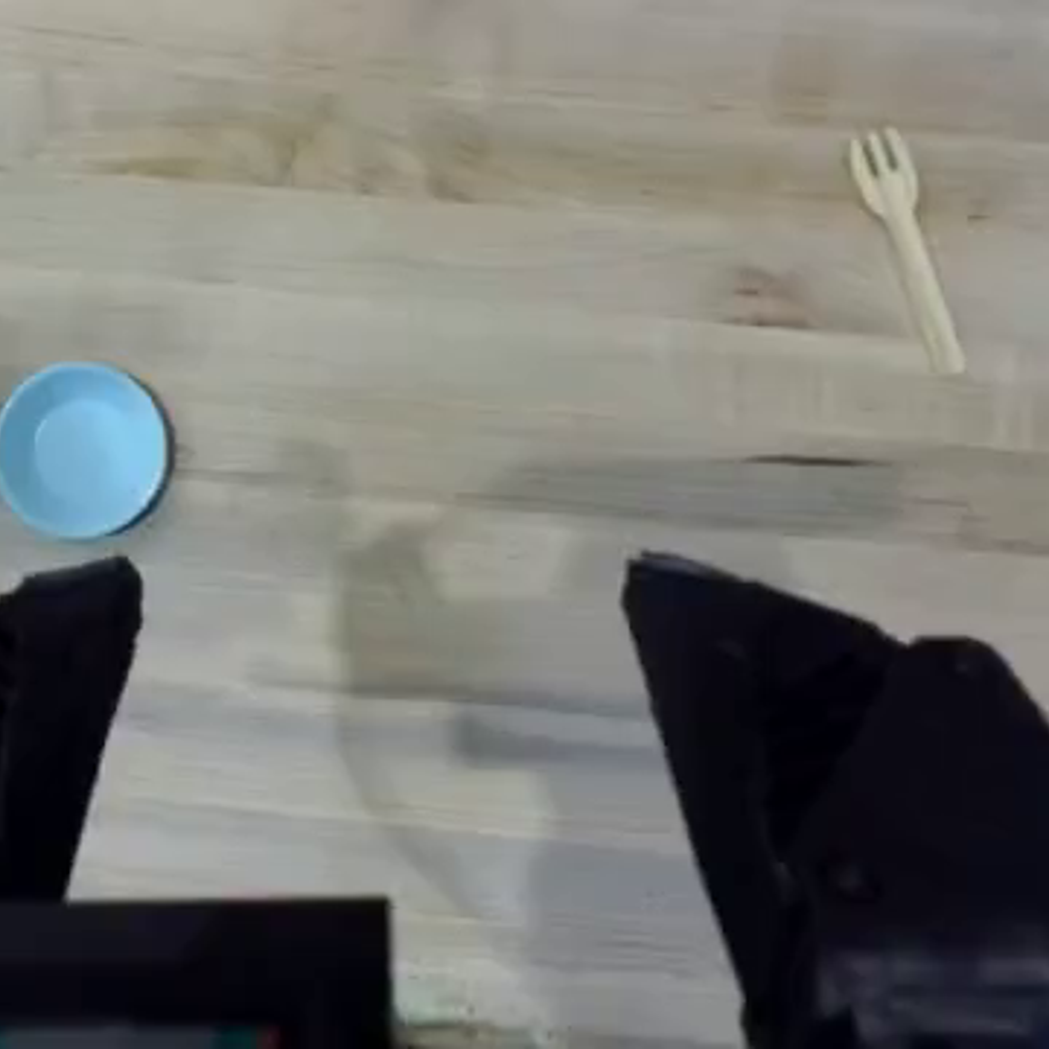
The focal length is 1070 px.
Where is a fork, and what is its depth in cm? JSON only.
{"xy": [881, 164], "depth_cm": 47.4}
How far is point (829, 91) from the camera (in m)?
0.478
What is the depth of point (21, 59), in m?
0.490
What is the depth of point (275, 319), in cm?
48.4
